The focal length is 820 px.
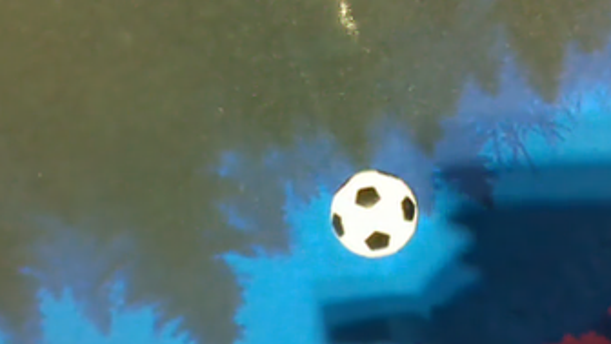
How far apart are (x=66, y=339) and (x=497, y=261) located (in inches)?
7.71

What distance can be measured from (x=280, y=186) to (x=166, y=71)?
7.0 centimetres

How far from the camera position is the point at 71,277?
370mm

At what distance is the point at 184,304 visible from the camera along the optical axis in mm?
367

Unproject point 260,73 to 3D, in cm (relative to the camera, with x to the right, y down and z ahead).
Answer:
(-1.9, -4.2, 35.2)

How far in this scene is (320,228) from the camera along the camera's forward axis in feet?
1.17

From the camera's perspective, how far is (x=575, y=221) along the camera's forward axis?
1.141ft

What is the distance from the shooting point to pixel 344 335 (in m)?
0.36

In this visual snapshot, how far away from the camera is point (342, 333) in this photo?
0.36 m

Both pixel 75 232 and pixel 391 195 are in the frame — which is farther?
pixel 75 232

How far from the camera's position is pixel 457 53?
0.34 m

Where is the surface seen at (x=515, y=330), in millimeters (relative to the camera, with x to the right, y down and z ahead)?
(90, 68, 355)

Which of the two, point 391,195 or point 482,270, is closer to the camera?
point 391,195

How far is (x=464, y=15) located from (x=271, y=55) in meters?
0.08

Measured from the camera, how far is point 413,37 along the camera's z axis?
0.34 m

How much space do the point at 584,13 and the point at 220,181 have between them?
0.548ft

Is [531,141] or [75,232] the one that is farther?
[75,232]

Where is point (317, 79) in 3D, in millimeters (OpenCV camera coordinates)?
(5, -40, 351)

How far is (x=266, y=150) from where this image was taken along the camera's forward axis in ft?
1.17

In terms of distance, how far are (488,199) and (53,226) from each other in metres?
0.19

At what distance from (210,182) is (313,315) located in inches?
2.93
